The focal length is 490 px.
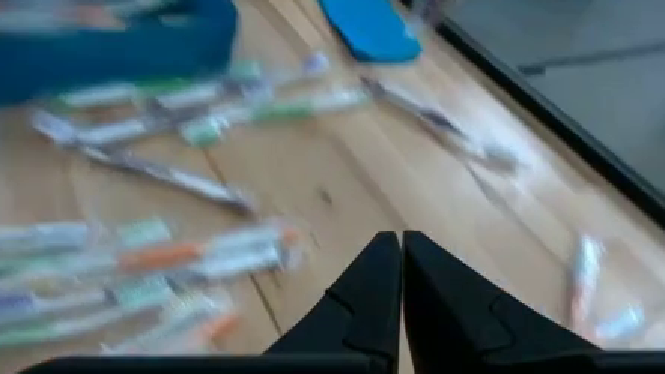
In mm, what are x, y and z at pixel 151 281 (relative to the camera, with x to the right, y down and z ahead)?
(-114, 59, 318)

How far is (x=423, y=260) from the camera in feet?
0.291

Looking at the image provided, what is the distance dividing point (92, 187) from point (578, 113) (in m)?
2.239

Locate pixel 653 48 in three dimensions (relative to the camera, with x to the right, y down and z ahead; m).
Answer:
(1.945, -0.837, 2.811)

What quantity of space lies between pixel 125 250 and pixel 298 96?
228 millimetres

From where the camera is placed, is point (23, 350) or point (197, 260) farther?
point (197, 260)

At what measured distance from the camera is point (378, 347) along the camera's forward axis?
0.197ft

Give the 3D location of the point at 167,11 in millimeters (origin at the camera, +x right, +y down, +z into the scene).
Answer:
(-183, -197, 554)

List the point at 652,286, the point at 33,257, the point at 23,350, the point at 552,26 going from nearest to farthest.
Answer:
the point at 23,350
the point at 33,257
the point at 652,286
the point at 552,26

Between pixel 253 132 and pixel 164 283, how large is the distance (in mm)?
171

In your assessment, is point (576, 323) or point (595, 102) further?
point (595, 102)

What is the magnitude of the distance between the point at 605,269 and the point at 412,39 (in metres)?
0.351

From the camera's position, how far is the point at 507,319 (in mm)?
66

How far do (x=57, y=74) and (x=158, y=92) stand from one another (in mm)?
79

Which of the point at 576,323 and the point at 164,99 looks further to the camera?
the point at 164,99

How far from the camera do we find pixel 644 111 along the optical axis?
2.272 metres

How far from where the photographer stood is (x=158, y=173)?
1.269 ft

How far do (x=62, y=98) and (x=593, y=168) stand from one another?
0.501 metres

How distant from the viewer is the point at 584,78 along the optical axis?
2399 mm

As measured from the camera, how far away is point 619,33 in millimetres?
2850

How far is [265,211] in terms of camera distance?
15.10 inches

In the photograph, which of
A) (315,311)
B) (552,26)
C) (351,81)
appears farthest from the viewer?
(552,26)

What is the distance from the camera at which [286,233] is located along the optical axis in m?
0.371
